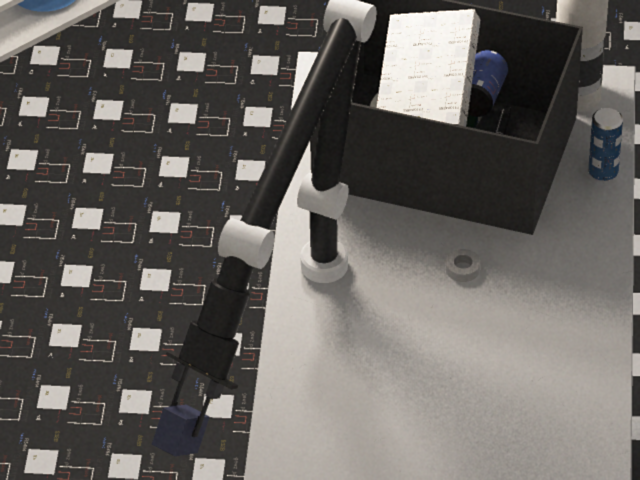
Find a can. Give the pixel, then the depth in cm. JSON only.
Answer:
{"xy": [486, 82], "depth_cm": 489.3}

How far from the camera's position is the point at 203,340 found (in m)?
4.374

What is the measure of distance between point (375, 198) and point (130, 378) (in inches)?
37.27

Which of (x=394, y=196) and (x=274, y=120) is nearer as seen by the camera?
(x=394, y=196)

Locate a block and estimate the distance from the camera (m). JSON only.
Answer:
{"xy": [179, 430], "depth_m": 4.375}

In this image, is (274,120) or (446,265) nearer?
(446,265)

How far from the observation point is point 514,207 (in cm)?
485.7

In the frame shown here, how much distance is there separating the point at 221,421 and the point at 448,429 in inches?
42.90

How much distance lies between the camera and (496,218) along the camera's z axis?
4891 mm

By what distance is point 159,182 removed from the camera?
6.066 metres

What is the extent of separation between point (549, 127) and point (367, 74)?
0.479 m

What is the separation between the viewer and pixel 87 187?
19.879 feet

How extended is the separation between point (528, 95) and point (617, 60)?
126.4 cm

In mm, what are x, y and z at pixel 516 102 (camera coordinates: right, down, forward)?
(351, -246, 5099)

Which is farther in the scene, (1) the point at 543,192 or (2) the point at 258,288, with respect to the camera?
(2) the point at 258,288

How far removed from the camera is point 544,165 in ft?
15.906

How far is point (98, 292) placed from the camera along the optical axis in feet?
19.201

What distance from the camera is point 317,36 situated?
637.0cm

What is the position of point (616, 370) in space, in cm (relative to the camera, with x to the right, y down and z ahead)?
(48.6, 21.4, 468.0)
